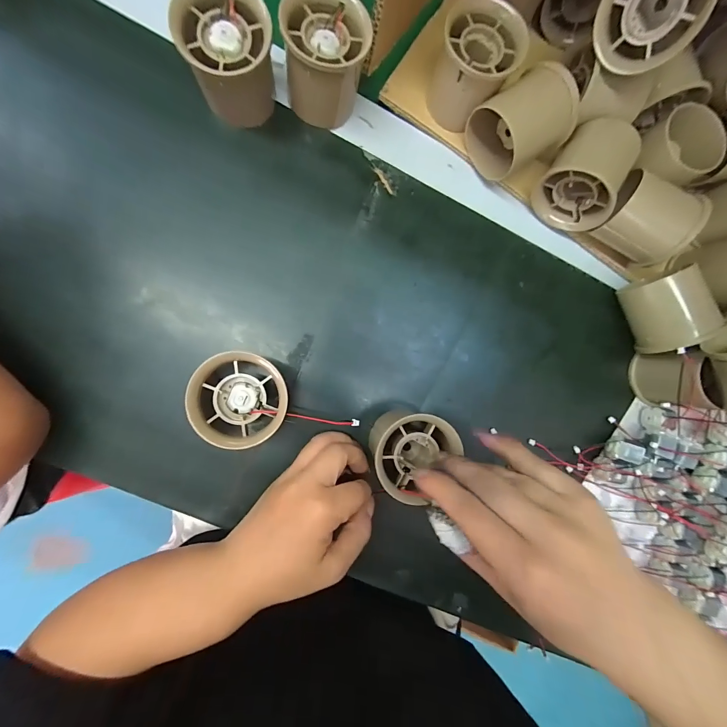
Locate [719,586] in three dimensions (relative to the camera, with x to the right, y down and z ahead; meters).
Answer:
(0.296, 0.185, 0.279)

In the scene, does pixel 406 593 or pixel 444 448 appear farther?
pixel 406 593

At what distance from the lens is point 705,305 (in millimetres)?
239

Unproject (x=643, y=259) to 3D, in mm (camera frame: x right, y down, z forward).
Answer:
(217, -81, 260)

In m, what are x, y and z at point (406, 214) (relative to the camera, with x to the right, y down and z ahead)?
(0.033, -0.116, 0.261)

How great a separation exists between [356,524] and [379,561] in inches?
2.74

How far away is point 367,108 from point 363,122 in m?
0.012

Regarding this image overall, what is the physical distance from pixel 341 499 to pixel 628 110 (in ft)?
1.101

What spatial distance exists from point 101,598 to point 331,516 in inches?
6.01

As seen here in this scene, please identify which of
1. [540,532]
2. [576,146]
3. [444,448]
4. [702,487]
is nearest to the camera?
[540,532]

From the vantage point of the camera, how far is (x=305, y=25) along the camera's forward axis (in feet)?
0.683

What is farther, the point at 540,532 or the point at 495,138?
the point at 495,138

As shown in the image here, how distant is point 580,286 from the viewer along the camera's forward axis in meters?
0.284

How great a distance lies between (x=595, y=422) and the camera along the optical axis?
286 mm

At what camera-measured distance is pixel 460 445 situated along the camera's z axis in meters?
0.211

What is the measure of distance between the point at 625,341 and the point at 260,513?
1.034 feet

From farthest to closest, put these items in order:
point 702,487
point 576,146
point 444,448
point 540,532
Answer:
point 702,487 > point 576,146 > point 444,448 > point 540,532

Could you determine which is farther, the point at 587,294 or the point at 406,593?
the point at 587,294

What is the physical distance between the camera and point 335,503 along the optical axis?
19.4 cm

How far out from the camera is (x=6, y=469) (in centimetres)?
18.5

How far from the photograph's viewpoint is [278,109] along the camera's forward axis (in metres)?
0.249

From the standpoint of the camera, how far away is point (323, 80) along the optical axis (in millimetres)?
216

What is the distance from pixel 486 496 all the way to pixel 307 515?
9.6cm
